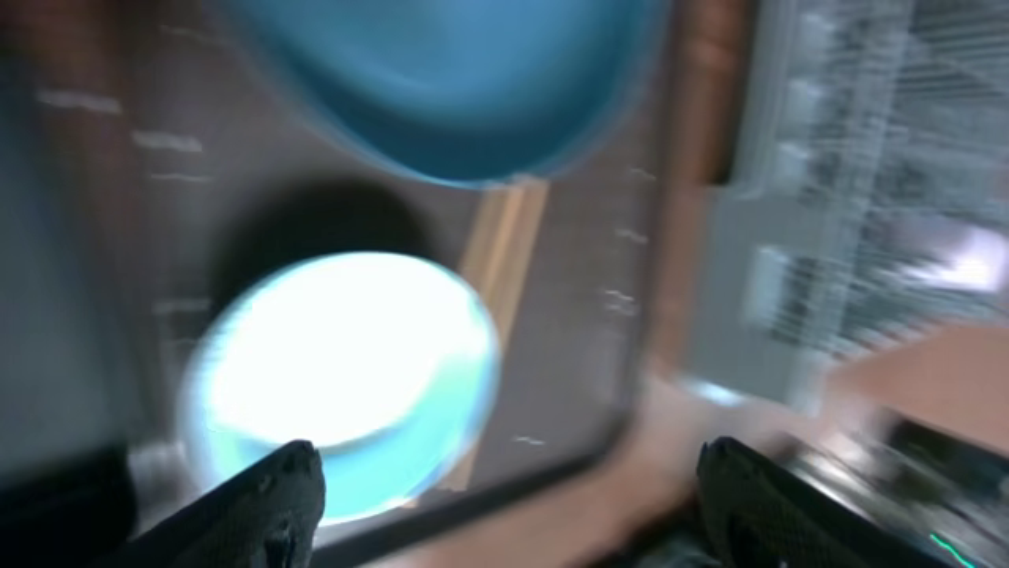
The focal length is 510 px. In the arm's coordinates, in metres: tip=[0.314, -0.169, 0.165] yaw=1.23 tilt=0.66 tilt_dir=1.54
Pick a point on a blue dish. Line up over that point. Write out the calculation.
Blue dish: pixel (470, 89)
Going straight down, the gripper lands at: (285, 284)
Offset right in the picture ≈ 0.096 m
Offset up in the picture ≈ 0.084 m
Picture right, in the arm's axes = (cos(yaw), sin(yaw)) = (cos(1.23), sin(1.23)) = (0.334, 0.942)
Picture up, in the arm's axes = (-sin(yaw), cos(yaw)) = (-0.942, 0.334)
Move = offset right * picture right + offset up * picture up = 0.096 * (0.334, 0.942) + 0.084 * (-0.942, 0.334) = (-0.047, 0.118) m
New position = tip + move = (0.314, -0.169) + (-0.047, 0.118) = (0.267, -0.051) m
Distance to move = sqrt((-0.047)^2 + 0.118^2) = 0.127 m
Lined up before moving (within 0.02 m)? 0.127 >= 0.02, so no
